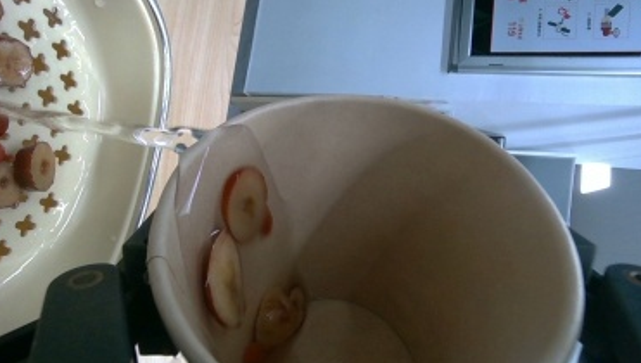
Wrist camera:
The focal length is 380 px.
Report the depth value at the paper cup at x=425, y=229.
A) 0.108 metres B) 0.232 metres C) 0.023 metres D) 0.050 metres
A) 0.108 metres
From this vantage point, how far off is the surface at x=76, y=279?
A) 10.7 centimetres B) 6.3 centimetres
B) 6.3 centimetres
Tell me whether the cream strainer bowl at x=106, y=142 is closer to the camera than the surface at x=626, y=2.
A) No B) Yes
B) Yes
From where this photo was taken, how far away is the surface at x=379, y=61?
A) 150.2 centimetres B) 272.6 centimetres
A) 150.2 centimetres
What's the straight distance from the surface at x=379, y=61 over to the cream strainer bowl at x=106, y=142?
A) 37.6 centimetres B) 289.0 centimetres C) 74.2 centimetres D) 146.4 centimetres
D) 146.4 centimetres
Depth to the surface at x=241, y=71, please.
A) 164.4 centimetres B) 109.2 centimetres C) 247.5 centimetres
A) 164.4 centimetres
